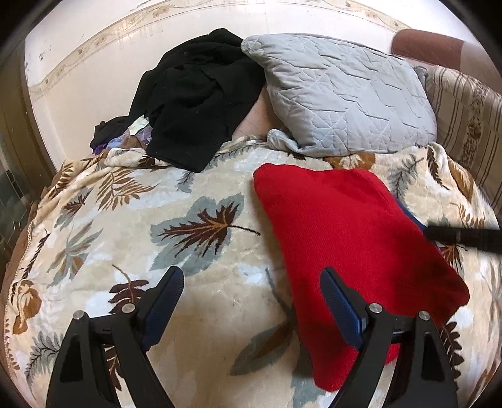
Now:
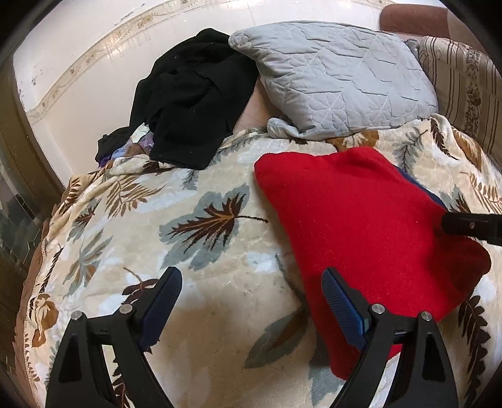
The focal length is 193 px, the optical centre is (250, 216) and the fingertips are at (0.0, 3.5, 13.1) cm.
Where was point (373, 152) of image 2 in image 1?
[369, 174]
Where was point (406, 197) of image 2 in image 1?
[396, 223]
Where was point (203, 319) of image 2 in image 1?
[190, 324]
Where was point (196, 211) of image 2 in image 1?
[189, 215]
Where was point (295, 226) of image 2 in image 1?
[290, 239]
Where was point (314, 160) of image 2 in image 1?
[313, 176]
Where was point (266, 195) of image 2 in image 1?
[263, 206]
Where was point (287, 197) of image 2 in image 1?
[284, 210]
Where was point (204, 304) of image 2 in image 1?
[192, 310]
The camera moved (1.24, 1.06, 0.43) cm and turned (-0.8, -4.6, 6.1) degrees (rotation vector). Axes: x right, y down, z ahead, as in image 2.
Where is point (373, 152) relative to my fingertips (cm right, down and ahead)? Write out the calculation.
Match in image 1: (369, 174)
Lens distortion: too large to triangulate
Depth ≈ 21.7 cm
Right of the camera ≈ 17.1 cm
Down from the camera ≈ -8.8 cm
From the fingertips = (right, down, depth) − fingertips = (17.1, -8.8, 21.7) − (0.0, 3.5, 13.1) = (17.1, -12.3, 8.6) cm
Is that point where the fingertips would close? no
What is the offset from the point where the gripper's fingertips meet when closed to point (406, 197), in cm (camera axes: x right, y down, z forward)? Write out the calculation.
Match in image 1: (396, 223)
Lens distortion: too large to triangulate
Depth ≈ 14.6 cm
Right of the camera ≈ 15.7 cm
Down from the camera ≈ -1.9 cm
From the fingertips = (right, down, depth) − fingertips = (15.7, -1.9, 14.6) − (0.0, 3.5, 13.1) = (15.7, -5.4, 1.5) cm
Is that point where the fingertips would close? no
